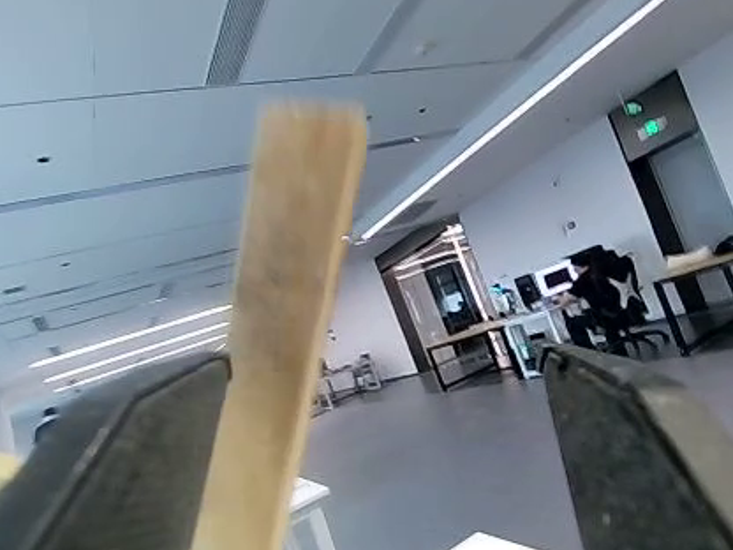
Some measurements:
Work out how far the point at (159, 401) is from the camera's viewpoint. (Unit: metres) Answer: The camera sees the point at (159, 401) at a depth of 0.074 metres.
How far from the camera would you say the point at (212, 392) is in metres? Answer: The estimated depth of the point at (212, 392) from the camera is 0.091 metres.
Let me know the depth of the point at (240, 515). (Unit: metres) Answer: Relative to the camera, the point at (240, 515) sits at a depth of 0.130 metres.
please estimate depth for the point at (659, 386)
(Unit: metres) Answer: From the lens, the point at (659, 386) is about 0.068 metres away.
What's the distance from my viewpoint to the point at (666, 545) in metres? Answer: The range from the camera to the point at (666, 545) is 0.060 metres.
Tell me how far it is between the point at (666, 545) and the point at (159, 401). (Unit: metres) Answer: From the point at (666, 545) to the point at (159, 401) it is 0.067 metres.
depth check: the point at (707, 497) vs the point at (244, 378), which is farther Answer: Of the point at (707, 497) and the point at (244, 378), the one with the larger depth is the point at (244, 378).
